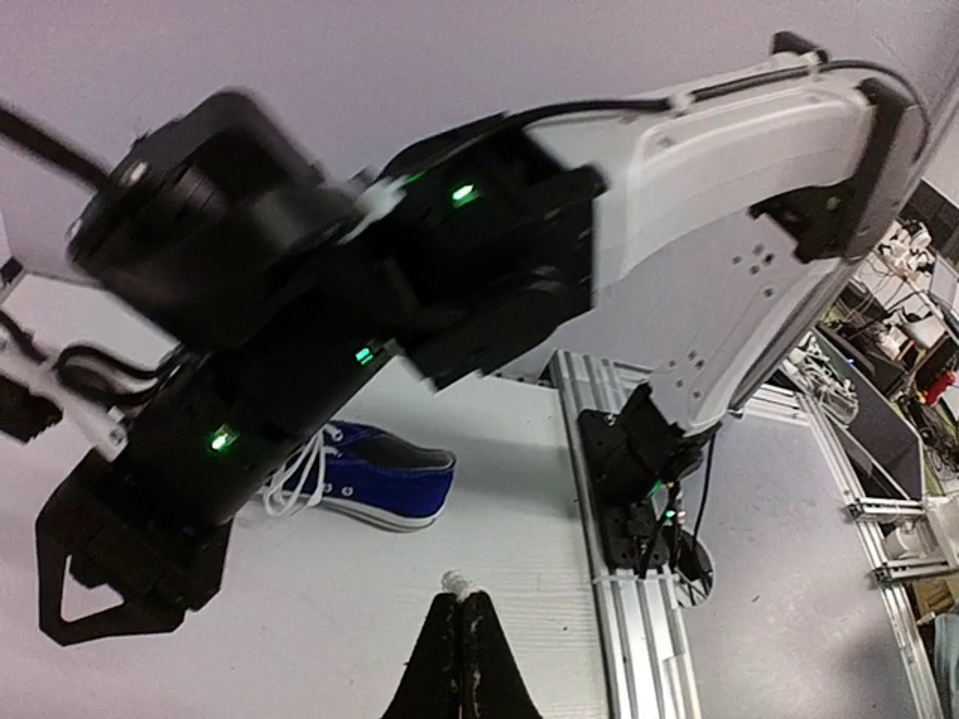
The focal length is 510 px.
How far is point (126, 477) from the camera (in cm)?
15.6
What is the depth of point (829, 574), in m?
0.52
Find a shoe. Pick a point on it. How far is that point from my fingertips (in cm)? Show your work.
Where the fingertips would meet: pixel (468, 608), depth ≈ 9.4 cm
Shoe: pixel (361, 471), depth ≈ 39.9 cm
Forward = object depth − fingertip depth = 39.9 − 9.4 = 30.5 cm
Right of the fingertips ≈ -8.5 cm
Down from the fingertips ≈ 4.6 cm
Distance = √(forward² + right² + down²) = √(30.5² + (-8.5)² + 4.6²) = 32.0 cm
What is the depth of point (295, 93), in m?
0.42
